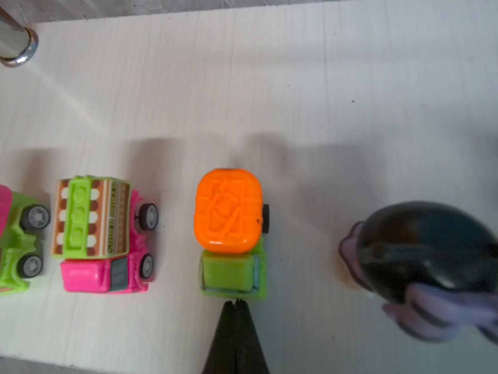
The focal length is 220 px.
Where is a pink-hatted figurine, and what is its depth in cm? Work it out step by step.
Pixel: (421, 255)
Endpoints: (441, 341), (450, 207)
Apparent size = sqrt((450 - 441)^2 + (341 - 207)^2) = 134 px
Actual size: about 3.3 cm
Depth = focal length * actual size / apparent size = 220 * 3.3 / 134 = 5.4 cm
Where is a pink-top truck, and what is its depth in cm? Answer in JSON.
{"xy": [101, 214], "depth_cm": 8.3}
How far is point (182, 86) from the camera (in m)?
0.133
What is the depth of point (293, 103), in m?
0.121
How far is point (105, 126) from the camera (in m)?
0.133
